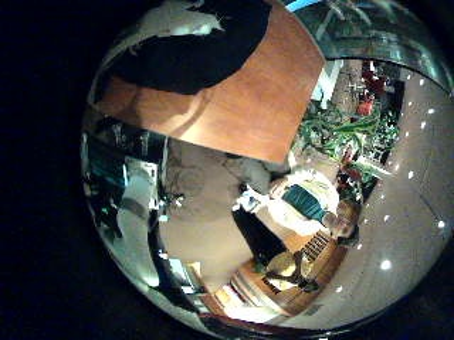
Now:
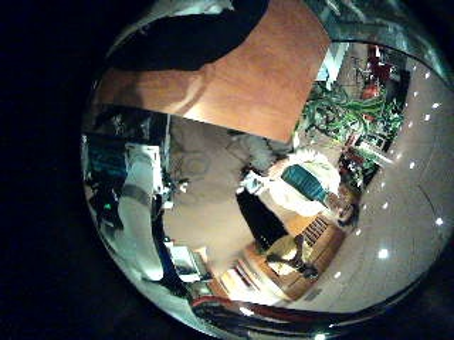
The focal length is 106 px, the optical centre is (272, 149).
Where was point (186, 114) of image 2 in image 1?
[184, 135]
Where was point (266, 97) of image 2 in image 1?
[261, 121]
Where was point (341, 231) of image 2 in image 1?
[342, 247]
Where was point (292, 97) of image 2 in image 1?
[287, 120]
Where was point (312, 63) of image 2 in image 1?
[307, 85]
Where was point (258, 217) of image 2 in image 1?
[256, 234]
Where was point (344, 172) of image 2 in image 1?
[342, 187]
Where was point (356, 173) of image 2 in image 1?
[355, 187]
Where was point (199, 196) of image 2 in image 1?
[194, 211]
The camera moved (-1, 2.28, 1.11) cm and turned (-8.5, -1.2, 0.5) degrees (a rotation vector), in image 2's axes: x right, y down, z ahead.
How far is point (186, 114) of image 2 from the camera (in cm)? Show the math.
Match in image 1: (184, 135)
Lens distortion: too large to triangulate
Depth ≈ 20.4 cm
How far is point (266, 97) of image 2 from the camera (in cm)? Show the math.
Match in image 1: (261, 121)
Lens distortion: small
Without the rotation = (261, 121) rotated by (8.5, 1.2, -0.5) degrees = (262, 104)
Disparity in y = 104 - 97 = 7 px, too small to triangulate
Depth ≈ 31.8 cm
